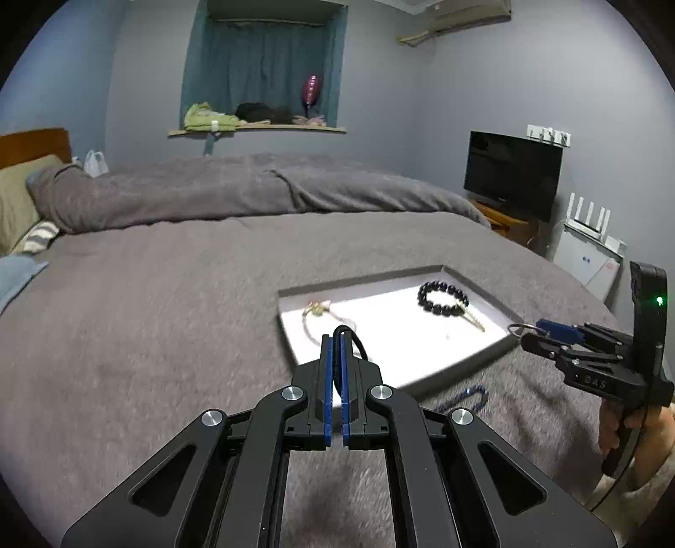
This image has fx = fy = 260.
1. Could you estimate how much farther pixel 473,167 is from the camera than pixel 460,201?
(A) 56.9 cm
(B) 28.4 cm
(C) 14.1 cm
A
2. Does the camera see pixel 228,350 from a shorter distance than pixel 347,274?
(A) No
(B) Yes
B
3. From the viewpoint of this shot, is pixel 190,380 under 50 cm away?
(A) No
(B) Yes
B
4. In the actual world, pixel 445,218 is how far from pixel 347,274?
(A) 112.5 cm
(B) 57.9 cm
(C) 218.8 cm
B
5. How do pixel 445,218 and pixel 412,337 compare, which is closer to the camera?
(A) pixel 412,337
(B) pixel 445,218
A
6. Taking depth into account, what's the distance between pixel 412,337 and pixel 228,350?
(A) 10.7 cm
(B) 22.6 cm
B
